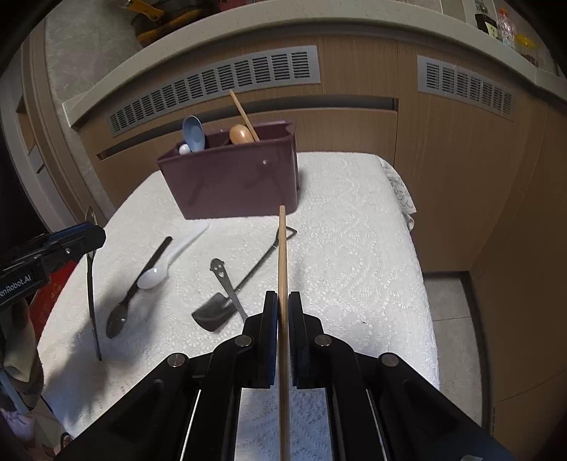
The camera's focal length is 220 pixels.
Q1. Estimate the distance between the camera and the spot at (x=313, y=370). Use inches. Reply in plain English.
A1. The camera depth at the spot at (x=313, y=370) is 2.6 inches.

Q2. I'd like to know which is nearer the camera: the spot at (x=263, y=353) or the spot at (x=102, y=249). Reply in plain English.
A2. Comparing the spot at (x=263, y=353) and the spot at (x=102, y=249), the smaller distance from the camera belongs to the spot at (x=263, y=353).

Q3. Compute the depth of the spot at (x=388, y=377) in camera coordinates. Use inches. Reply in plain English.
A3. In camera coordinates, the spot at (x=388, y=377) has a depth of 2.1 inches.

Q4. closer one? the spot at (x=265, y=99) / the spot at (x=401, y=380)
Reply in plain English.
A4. Looking at the spot at (x=265, y=99) and the spot at (x=401, y=380), the camera sits closer to the spot at (x=401, y=380).

